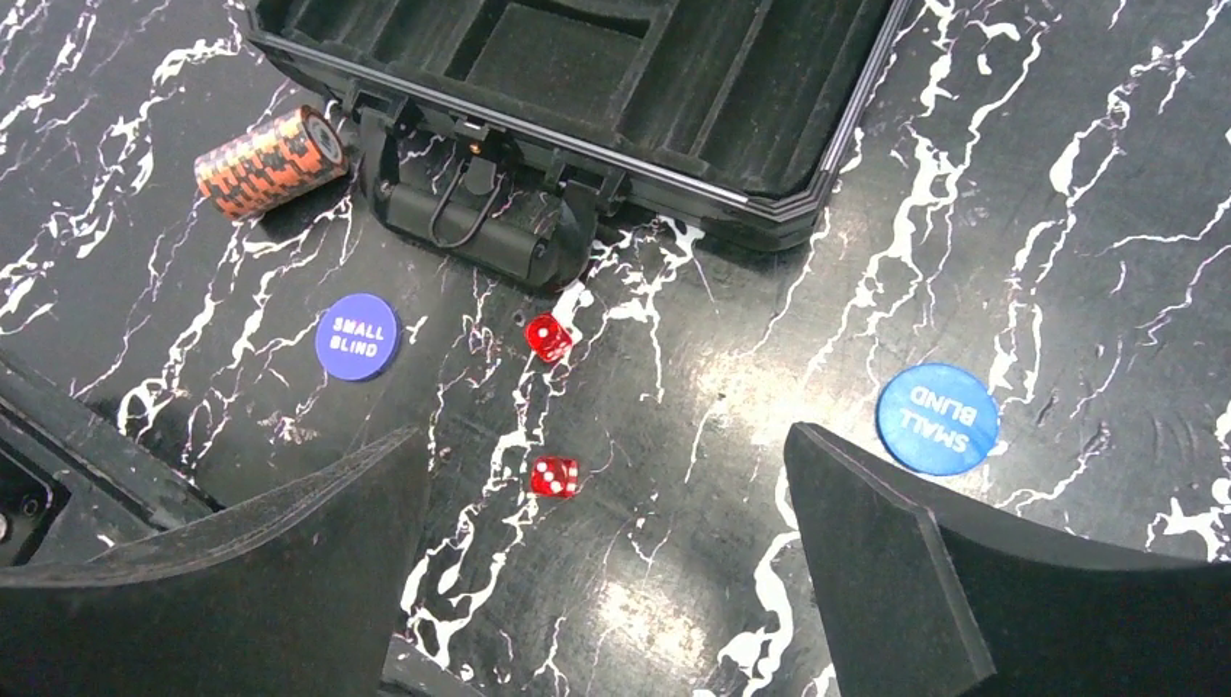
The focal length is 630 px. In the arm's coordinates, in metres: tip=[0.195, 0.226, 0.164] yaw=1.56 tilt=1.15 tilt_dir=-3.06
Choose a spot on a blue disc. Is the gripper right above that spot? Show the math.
Blue disc: pixel (938, 414)
Going straight down, the gripper lands at: (664, 476)
Gap right in the image ≈ 0.121 m
Gap up in the image ≈ 0.022 m
Image right, in the arm's axes = (cos(yaw), sin(yaw)) = (cos(1.56), sin(1.56)) = (0.011, 1.000)
Image up, in the arm's axes = (-sin(yaw), cos(yaw)) = (-1.000, 0.011)
Move = gap right × image right + gap up × image up = 0.121 × (0.011, 1.000) + 0.022 × (-1.000, 0.011) = (-0.021, 0.121) m
Target = tip + move = (0.195, 0.226) + (-0.021, 0.121) = (0.174, 0.347) m
Distance to move = √((-0.021)² + 0.121²) = 0.123 m
Lined up (within 0.02 m)? 0.123 ≥ 0.02, so no
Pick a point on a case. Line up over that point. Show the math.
Case: pixel (672, 108)
Going straight down, the gripper lands at: (664, 476)
Gap right in the image ≈ 0.013 m
Gap up in the image ≈ 0.177 m
Image right, in the arm's axes = (cos(yaw), sin(yaw)) = (cos(1.56), sin(1.56)) = (0.011, 1.000)
Image up, in the arm's axes = (-sin(yaw), cos(yaw)) = (-1.000, 0.011)
Move = gap right × image right + gap up × image up = 0.013 × (0.011, 1.000) + 0.177 × (-1.000, 0.011) = (-0.177, 0.015) m
Target = tip + move = (0.195, 0.226) + (-0.177, 0.015) = (0.018, 0.241) m
Distance to move = √((-0.177)² + 0.015²) = 0.178 m
Lined up before moving (within 0.02 m)? 0.178 ≥ 0.02, so no
